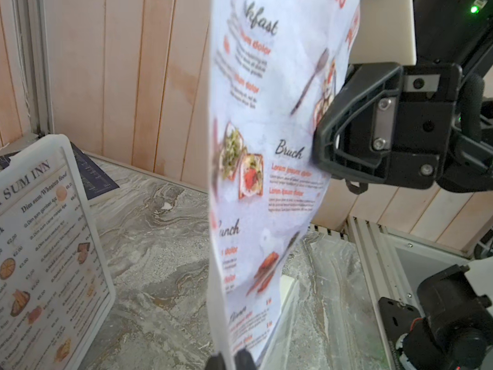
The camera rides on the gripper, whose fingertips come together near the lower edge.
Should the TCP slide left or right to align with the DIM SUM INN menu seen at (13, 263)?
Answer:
left
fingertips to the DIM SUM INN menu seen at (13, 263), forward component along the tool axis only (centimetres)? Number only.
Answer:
13.0
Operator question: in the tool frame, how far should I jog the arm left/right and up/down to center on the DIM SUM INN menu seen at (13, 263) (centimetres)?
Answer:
17.1 to the left and 6.9 down
